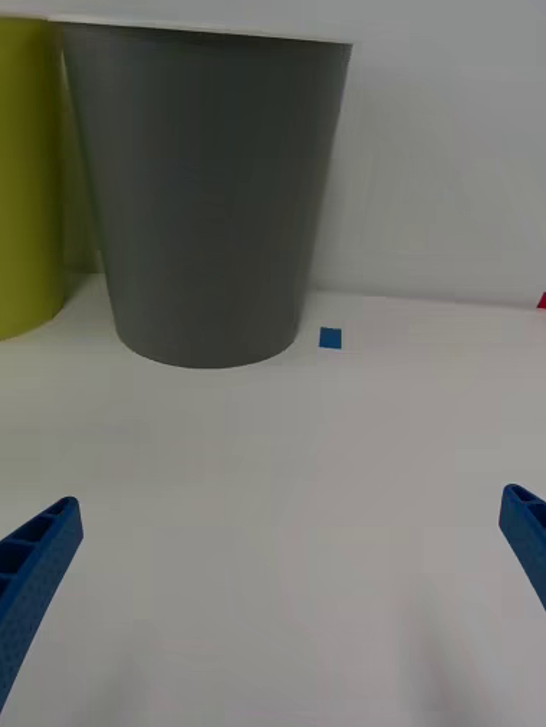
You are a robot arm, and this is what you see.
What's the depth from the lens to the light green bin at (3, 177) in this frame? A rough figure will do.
39 centimeters.
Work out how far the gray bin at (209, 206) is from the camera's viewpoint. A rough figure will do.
36 centimeters.
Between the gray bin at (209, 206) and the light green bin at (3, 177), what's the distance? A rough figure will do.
15 centimeters.
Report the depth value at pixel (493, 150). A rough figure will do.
50 centimeters.
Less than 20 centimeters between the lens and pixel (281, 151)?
No.
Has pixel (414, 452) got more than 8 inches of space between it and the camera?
Yes.
